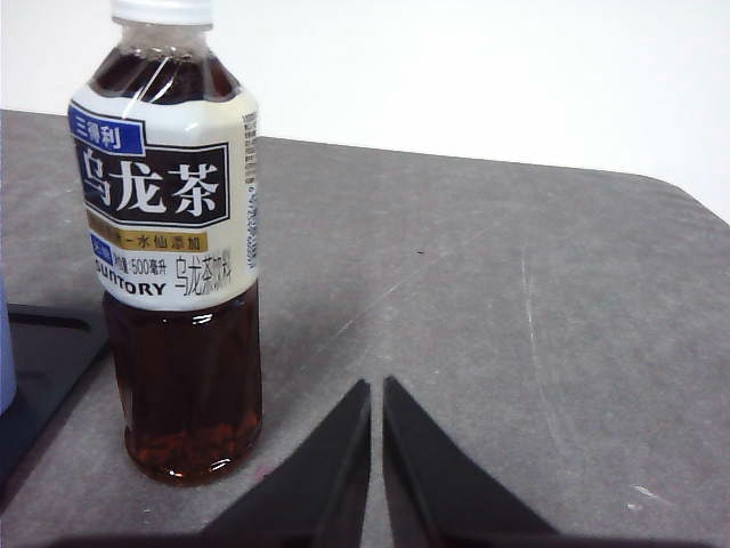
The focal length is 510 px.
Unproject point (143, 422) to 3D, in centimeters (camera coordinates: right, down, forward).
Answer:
(-9.9, 6.5, 22.1)

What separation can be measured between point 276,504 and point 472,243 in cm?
43.0

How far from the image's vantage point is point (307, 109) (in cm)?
66.7

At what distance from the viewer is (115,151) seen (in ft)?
0.52

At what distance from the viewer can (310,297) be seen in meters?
0.38

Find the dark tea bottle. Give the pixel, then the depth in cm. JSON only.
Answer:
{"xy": [177, 252], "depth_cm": 17.6}

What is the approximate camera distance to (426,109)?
0.66 metres

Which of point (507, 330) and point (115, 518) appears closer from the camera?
point (115, 518)

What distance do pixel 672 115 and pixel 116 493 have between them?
721mm

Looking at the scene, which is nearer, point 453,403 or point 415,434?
point 415,434

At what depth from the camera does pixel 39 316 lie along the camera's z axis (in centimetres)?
32.0

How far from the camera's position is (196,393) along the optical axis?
8.40 inches

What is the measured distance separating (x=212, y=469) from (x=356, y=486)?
0.17 m

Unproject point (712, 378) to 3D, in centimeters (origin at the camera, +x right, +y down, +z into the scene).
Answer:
(22.8, 7.2, 34.8)

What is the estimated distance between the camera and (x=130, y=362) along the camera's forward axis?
20.6 cm

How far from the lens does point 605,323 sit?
15.43 inches

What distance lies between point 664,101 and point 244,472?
66.5 cm

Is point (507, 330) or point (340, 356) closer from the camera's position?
point (340, 356)
